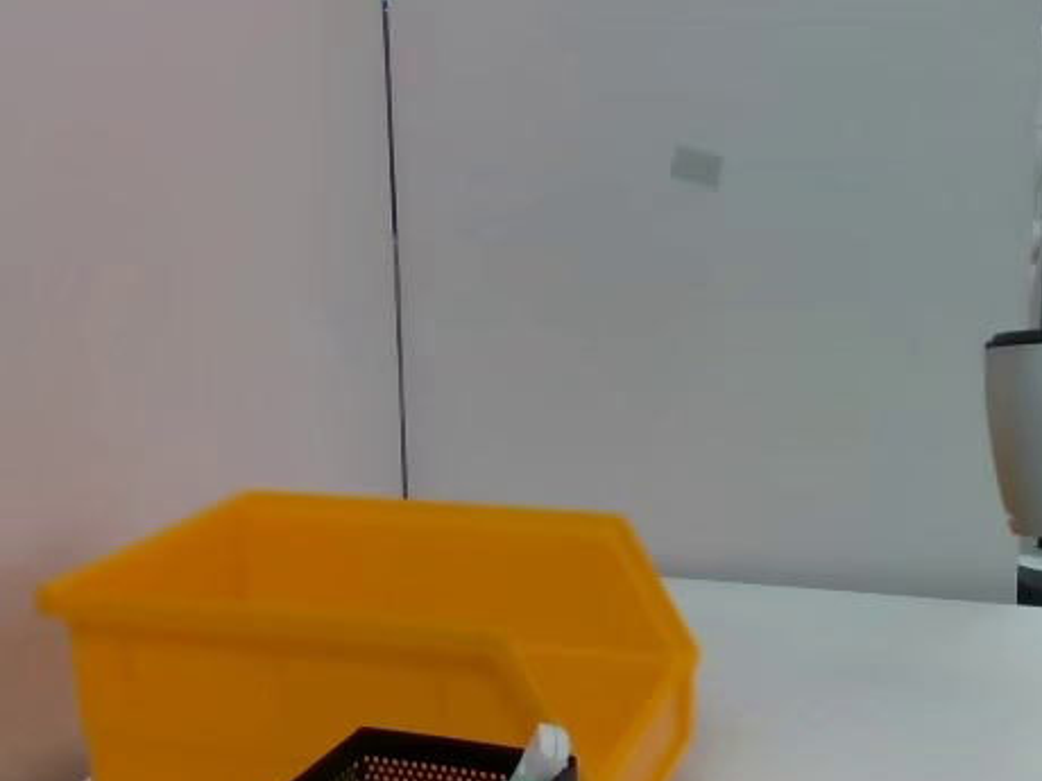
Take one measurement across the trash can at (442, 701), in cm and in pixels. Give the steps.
True size ≈ 23.9 cm
Endpoints: (76, 671), (692, 722)
Size in the image = √((692 − 76)² + (722 − 671)²) = 618 px
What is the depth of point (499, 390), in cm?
88.4
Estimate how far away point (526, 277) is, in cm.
86.7
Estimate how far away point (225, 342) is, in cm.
71.7
